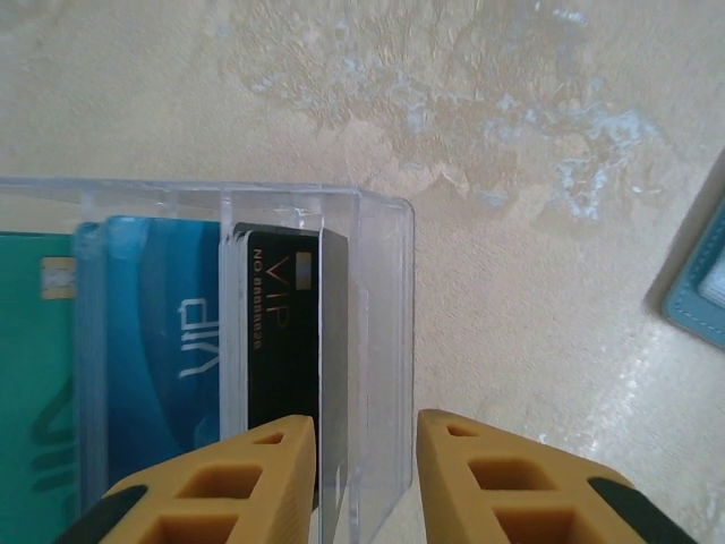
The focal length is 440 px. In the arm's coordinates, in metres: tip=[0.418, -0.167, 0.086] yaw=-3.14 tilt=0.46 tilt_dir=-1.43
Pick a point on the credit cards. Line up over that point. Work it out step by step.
Credit cards: pixel (170, 351)
Going straight down, the gripper lands at: (373, 364)
Gap right in the picture ≈ -0.051 m
Gap up in the picture ≈ 0.013 m
Picture right, in the arm's axes = (cos(yaw), sin(yaw)) = (cos(-3.14), sin(-3.14)) = (-1.000, -0.002)
Picture up, in the arm's axes = (-sin(yaw), cos(yaw)) = (0.002, -1.000)
Move = gap right * picture right + gap up * picture up = -0.051 * (-1.000, -0.002) + 0.013 * (0.002, -1.000) = (0.051, -0.013) m
New position = tip + move = (0.418, -0.167) + (0.051, -0.013) = (0.469, -0.180) m
Distance to move = sqrt(0.051^2 + (-0.013)^2) = 0.053 m
Lined up before the move (within 0.02 m)? 0.053 >= 0.02, so no
